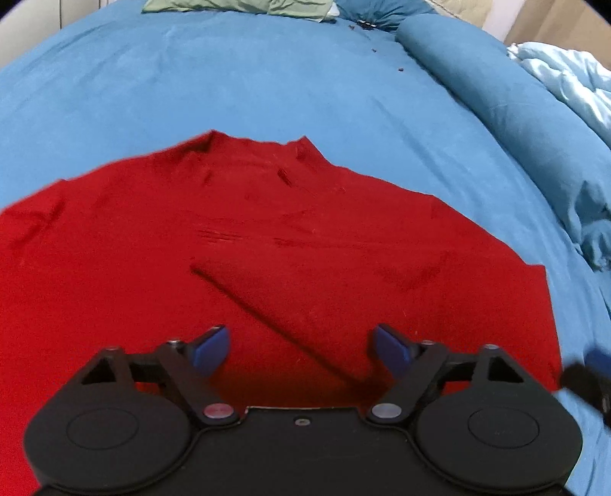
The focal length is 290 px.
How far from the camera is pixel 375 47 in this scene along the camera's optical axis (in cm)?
59.1

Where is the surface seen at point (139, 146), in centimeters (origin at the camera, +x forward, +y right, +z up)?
(20.1, -14.1, 10.4)

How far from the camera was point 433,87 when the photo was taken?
49.0cm

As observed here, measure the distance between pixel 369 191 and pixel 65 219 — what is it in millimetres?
236

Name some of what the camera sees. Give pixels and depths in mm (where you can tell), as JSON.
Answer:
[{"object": "green pillow", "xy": [228, 5]}, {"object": "blue sheet", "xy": [267, 76], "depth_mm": 322}, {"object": "rolled blue duvet", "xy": [496, 88], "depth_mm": 380}]

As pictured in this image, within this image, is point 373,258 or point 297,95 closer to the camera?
point 373,258

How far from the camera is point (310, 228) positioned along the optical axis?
18.8cm

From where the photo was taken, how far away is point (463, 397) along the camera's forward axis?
0.06m

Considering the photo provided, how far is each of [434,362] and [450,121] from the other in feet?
1.53

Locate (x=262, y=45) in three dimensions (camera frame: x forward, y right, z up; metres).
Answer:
(0.405, -0.074, 0.408)

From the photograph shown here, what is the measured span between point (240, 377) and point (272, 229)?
9.4 centimetres

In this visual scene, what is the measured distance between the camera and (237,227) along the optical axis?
0.17m

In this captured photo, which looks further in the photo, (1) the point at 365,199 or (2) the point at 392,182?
(2) the point at 392,182

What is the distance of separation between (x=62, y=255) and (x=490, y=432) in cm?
21.9

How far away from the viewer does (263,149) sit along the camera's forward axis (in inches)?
8.82

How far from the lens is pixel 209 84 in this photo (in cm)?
28.0

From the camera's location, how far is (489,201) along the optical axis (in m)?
0.29

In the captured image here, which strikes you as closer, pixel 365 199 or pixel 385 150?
pixel 365 199
